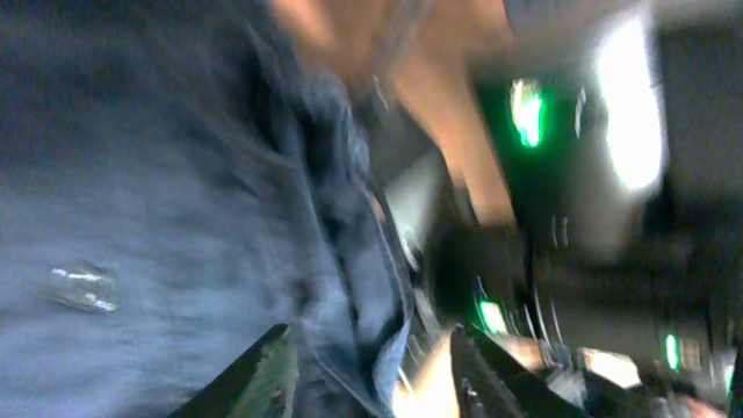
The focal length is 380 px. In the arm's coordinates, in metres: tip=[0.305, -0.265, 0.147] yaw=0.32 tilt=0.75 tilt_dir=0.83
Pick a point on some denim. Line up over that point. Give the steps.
Denim: pixel (184, 158)
Going straight down, the gripper lands at: (200, 242)
Offset right in the image ≈ -0.007 m
Offset up in the image ≈ 0.048 m
Image right, in the arm's axes = (cos(yaw), sin(yaw)) = (cos(0.32), sin(0.32)) = (0.949, 0.315)
Image up, in the arm's axes = (-sin(yaw), cos(yaw)) = (-0.315, 0.949)
Move = offset right × image right + offset up × image up = -0.007 × (0.949, 0.315) + 0.048 × (-0.315, 0.949) = (-0.022, 0.043) m
Goal = tip + move = (0.305, -0.265) + (-0.022, 0.043) = (0.283, -0.222) m
Length of the move = √((-0.022)² + 0.043²) = 0.048 m
Lined up to begin with (within 0.02 m)? 0.048 ≥ 0.02, so no
